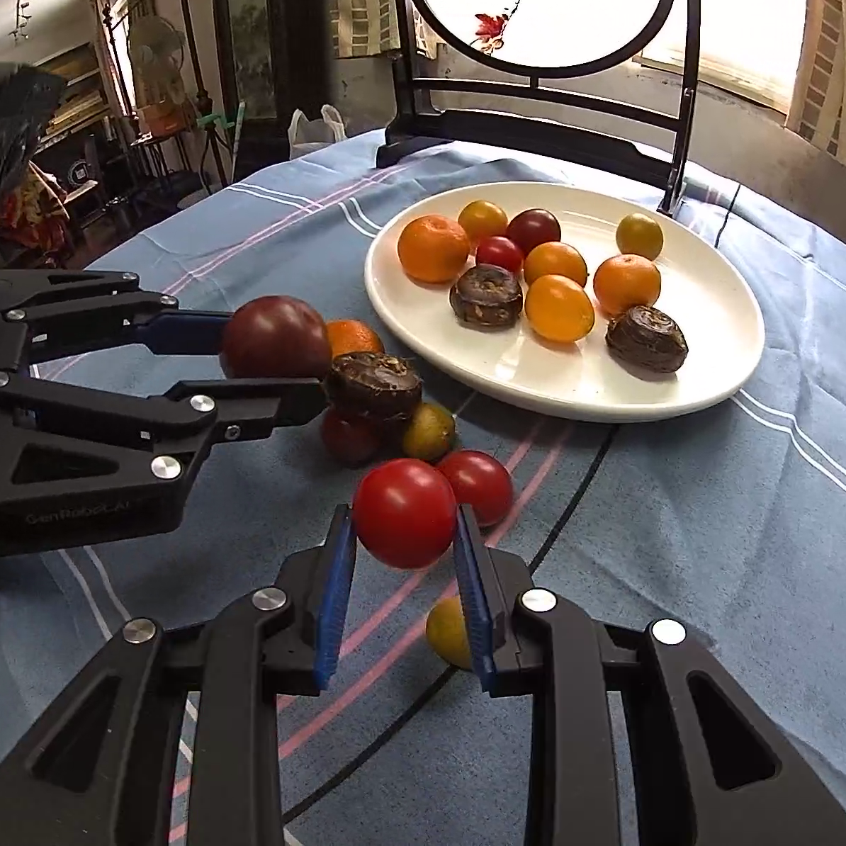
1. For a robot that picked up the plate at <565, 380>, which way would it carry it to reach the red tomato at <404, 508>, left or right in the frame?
Left
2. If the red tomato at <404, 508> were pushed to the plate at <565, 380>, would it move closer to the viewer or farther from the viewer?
Farther
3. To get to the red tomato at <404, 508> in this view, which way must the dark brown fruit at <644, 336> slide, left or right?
Left
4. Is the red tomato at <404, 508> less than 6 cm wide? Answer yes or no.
Yes
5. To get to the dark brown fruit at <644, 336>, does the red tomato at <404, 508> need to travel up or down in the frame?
Up
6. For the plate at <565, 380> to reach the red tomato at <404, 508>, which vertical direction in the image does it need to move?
Down
